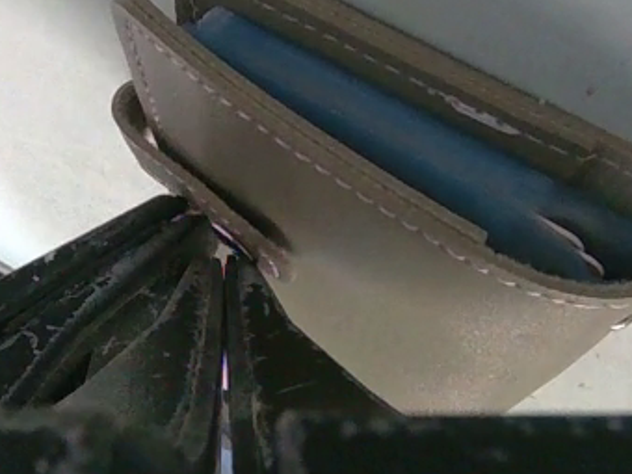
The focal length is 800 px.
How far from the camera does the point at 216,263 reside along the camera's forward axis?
0.454 feet

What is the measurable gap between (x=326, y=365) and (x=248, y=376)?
0.40 inches

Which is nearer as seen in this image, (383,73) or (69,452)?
(69,452)

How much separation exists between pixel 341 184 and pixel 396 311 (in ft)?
0.076

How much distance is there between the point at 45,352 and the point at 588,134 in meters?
0.079

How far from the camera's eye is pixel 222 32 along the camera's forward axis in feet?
0.342

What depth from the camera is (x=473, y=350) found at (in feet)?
0.350

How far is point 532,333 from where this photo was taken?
0.317 feet

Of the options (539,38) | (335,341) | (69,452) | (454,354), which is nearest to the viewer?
(69,452)

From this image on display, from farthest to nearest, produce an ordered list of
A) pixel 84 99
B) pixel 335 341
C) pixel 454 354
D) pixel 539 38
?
pixel 84 99, pixel 335 341, pixel 454 354, pixel 539 38

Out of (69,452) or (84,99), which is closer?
(69,452)

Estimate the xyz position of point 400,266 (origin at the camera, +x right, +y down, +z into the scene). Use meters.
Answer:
(0.010, 0.004, 0.101)

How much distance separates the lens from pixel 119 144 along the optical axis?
18.1 centimetres

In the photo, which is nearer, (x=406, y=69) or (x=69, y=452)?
(x=69, y=452)

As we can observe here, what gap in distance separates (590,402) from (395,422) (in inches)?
5.25

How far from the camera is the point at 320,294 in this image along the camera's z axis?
0.409 feet

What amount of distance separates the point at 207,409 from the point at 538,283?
0.037 metres

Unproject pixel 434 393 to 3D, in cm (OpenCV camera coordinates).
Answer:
(1.7, 2.3, 12.4)

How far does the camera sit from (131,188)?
0.669 feet

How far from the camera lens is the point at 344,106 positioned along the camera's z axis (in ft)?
0.327

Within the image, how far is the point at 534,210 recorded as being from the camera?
0.096 meters

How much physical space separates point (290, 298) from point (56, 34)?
0.070 m

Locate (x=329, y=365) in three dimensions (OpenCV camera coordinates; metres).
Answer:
(0.001, 0.015, 0.095)
